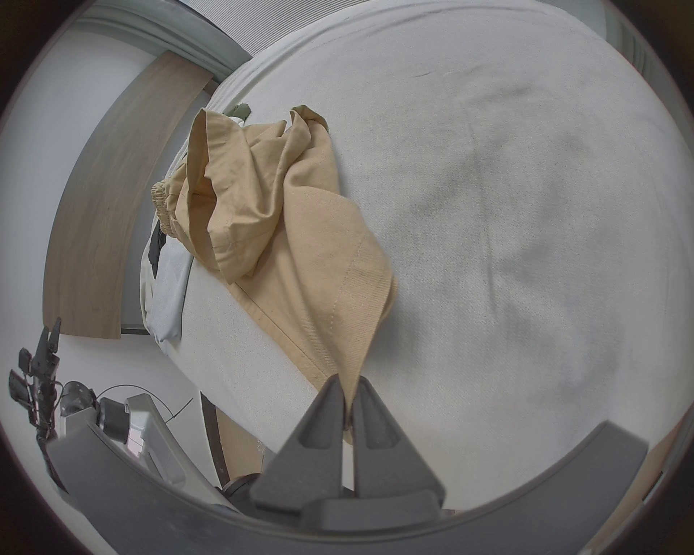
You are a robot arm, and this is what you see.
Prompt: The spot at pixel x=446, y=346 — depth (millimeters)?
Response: 111 millimeters

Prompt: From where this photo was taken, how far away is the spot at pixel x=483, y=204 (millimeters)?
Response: 111 millimeters

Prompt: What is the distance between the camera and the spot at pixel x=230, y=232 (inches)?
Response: 4.8 inches

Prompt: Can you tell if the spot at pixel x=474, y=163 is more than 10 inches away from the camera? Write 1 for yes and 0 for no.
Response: 0

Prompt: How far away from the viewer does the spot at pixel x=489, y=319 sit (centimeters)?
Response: 10.2 centimeters

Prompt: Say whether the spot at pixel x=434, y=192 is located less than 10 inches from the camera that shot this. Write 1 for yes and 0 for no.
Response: 1

